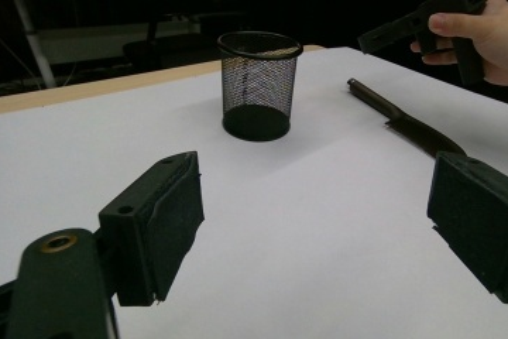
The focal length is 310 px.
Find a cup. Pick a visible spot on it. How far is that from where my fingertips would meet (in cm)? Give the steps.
Where the fingertips would meet: pixel (323, 174), depth ≈ 11.2 cm
Cup: pixel (247, 109), depth ≈ 32.9 cm
Ahead = object depth − fingertip depth = 32.9 − 11.2 = 21.7 cm
Right of the fingertips ≈ -6.2 cm
Down from the fingertips ≈ -6.6 cm
Total distance = √(ahead² + right² + down²) = √(21.7² + (-6.2)² + (-6.6)²) = 23.5 cm
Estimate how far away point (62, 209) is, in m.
0.242
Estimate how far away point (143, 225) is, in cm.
6.8
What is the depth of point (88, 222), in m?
0.235
